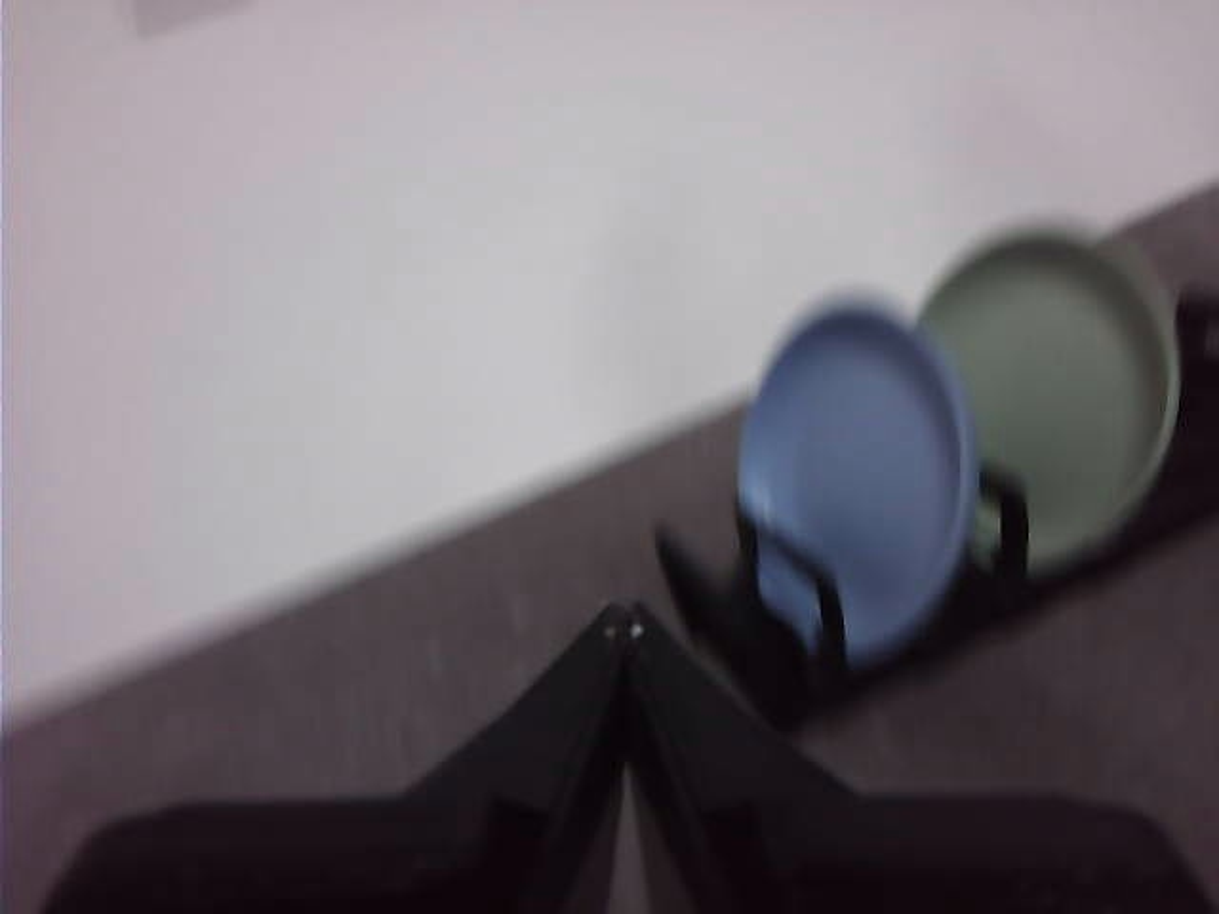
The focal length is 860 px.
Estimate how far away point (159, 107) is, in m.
0.659
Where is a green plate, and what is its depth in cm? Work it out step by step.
Location: (1052, 322)
Edge pixels: (1011, 236), (1131, 508)
Span in pixels = √((1131 - 1011)² + (508 - 236)²) = 297 px
Physical span ≈ 16.9 cm
Depth = focal length · physical span / span in pixels = 860 · 16.9 / 297 = 48.9 cm
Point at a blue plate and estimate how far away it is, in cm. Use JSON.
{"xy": [858, 438], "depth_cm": 47.7}
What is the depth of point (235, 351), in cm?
70.9
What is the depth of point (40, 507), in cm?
69.8
